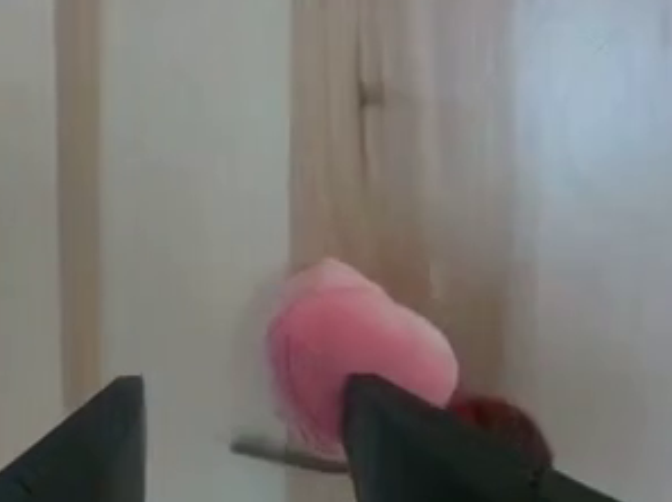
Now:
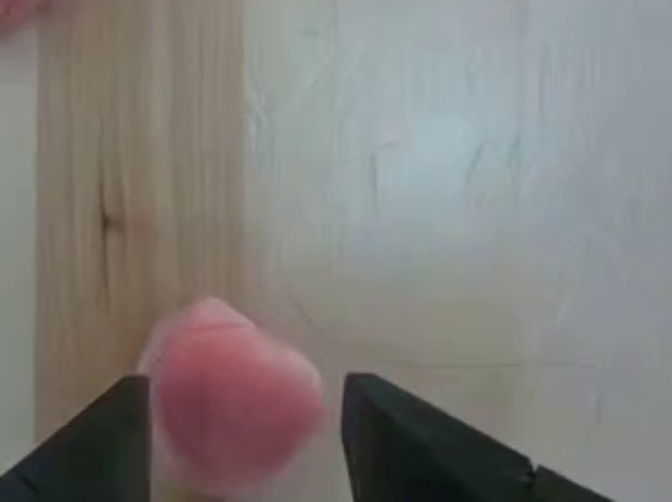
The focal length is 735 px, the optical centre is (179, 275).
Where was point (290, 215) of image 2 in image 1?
[568, 83]
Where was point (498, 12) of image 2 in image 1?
out of view
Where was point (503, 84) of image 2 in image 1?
out of view
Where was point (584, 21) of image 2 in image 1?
out of view
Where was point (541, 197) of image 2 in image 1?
out of view
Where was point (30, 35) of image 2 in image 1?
out of view
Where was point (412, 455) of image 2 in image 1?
on the gripper
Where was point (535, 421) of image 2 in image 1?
out of view
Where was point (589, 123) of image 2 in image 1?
out of view
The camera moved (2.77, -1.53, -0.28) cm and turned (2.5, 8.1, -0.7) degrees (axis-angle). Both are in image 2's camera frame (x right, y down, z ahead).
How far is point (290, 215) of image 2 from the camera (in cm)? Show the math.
Match in image 1: (568, 83)
Lens distortion: small
Without the rotation = (568, 83) rotated by (-2.5, -8.1, 0.7) degrees = (442, 131)
Shift in x = 442 - 290 = 152 px
Pixels from centre = 442 - 179 = 263 px
Depth = (focal length * move right - pixels from centre * move ahead) / shift = (735 * 2.77 - 263 * (-0.28)) / 152 = (2035.95 - (-73.64)) / 152 = 2109.59 / 152 = 13.9 cm
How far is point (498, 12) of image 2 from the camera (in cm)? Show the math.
Match in image 1: out of view, so can't triangulate
Estimated depth ≈ 13.3 cm
